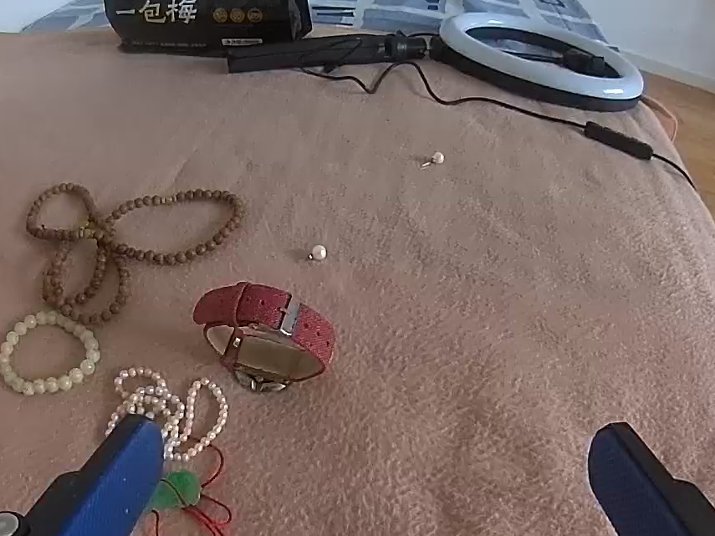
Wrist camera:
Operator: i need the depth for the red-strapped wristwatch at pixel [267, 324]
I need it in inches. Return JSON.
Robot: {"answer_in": 8.1}
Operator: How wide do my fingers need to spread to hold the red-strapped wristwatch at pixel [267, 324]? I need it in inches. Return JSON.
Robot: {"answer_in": 2.4}
